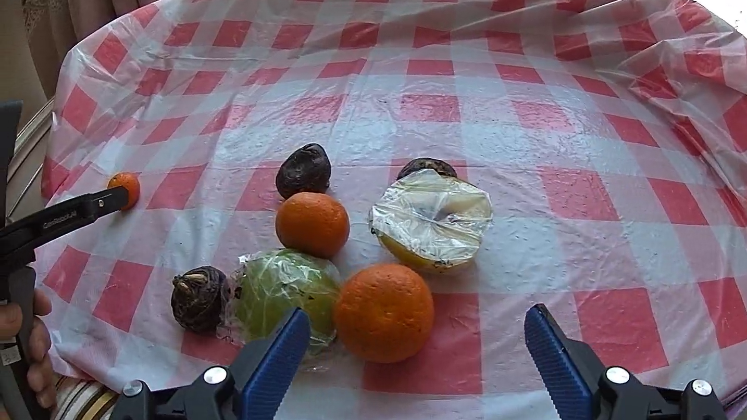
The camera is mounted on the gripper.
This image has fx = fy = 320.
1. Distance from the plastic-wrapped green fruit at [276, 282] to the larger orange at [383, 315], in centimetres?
5.0
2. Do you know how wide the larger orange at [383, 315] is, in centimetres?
4.2
